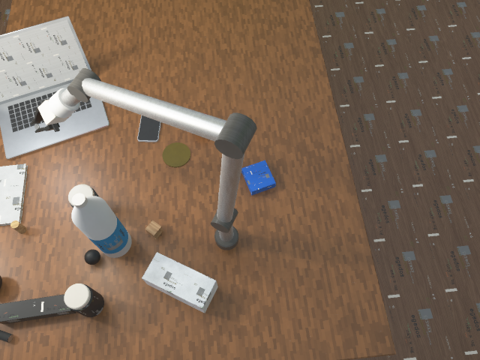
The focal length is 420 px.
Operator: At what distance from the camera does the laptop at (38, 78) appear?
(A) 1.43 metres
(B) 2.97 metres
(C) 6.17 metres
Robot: A
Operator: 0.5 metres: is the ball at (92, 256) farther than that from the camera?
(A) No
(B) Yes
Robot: B
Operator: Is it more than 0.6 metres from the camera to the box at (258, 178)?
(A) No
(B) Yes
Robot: B
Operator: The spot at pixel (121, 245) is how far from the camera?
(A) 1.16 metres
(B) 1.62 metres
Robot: A
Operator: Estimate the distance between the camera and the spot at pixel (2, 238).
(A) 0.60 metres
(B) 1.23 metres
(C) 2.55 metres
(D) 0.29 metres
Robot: B
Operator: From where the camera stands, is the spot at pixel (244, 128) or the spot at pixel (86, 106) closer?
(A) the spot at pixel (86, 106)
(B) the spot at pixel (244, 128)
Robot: B
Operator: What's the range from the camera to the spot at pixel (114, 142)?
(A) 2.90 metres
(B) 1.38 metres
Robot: B
